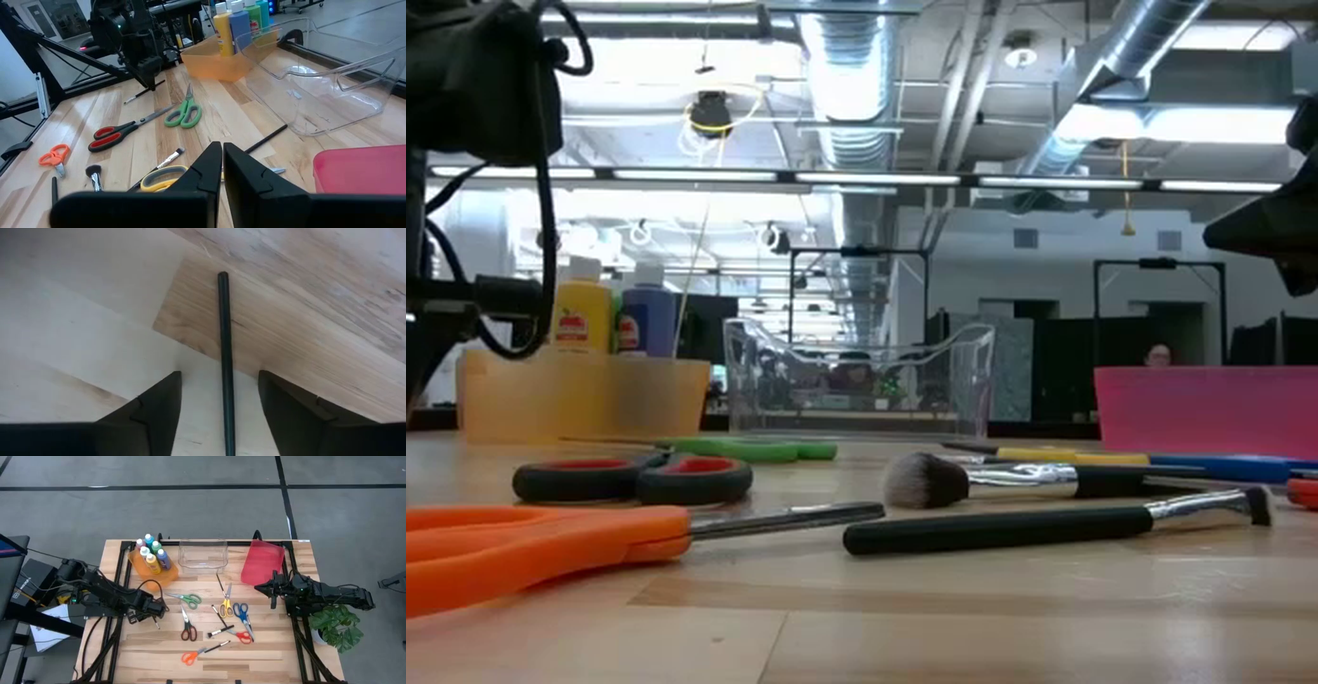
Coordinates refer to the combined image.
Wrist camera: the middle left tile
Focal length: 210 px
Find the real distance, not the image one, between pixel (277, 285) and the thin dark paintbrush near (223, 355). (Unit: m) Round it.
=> Best guess: 0.04 m.
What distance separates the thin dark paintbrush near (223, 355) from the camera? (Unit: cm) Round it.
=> Roughly 10 cm from the viewpoint.
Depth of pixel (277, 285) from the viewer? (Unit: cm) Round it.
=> Close to 9 cm.
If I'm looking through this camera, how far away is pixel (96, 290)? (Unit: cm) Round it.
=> That's 9 cm.
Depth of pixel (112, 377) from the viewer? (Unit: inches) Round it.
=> Approximately 4 in.
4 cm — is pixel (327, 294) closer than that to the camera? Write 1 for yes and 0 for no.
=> 0
